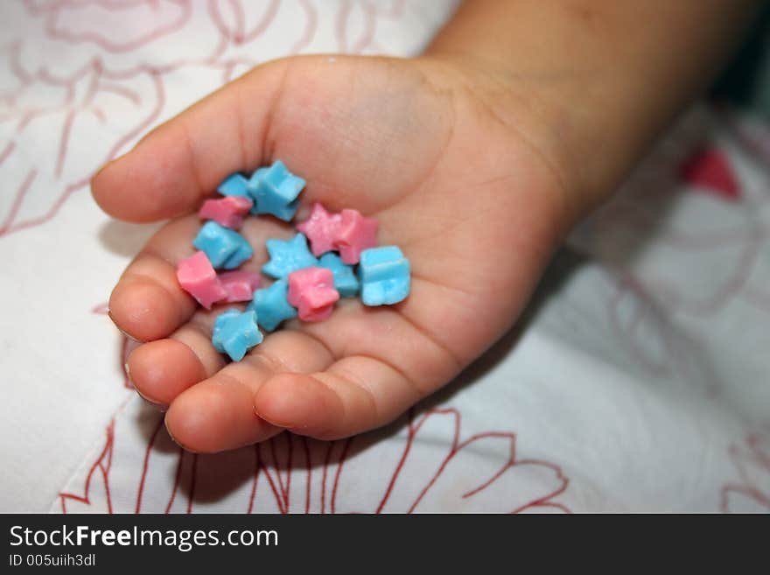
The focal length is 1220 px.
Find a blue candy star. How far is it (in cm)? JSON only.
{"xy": [276, 191], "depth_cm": 25.3}
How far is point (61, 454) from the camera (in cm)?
23.6
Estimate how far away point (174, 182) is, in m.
0.25
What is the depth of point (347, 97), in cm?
25.6
